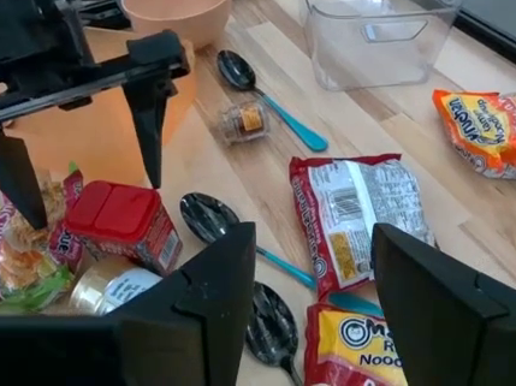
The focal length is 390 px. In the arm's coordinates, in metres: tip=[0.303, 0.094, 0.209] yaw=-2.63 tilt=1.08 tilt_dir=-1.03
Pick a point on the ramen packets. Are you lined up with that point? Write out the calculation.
Ramen packets: at (356, 218)
Where the gripper would land if lowered vertically: below the image
Offset right in the image ≈ 0.045 m
Offset up in the image ≈ 0.129 m
Image right, in the arm's axes = (cos(yaw), sin(yaw)) = (cos(-2.63), sin(-2.63)) = (-0.872, -0.490)
Image up, in the arm's axes = (-sin(yaw), cos(yaw)) = (0.490, -0.872)
Move = offset right * image right + offset up * image up = 0.045 * (-0.872, -0.490) + 0.129 * (0.490, -0.872) = (0.024, -0.135) m
New position = tip + move = (0.303, 0.094) + (0.024, -0.135) = (0.327, -0.041) m
Length of the move = sqrt(0.024^2 + (-0.135)^2) = 0.137 m
Lined up (within 0.02 m)? 0.137 >= 0.02, so no
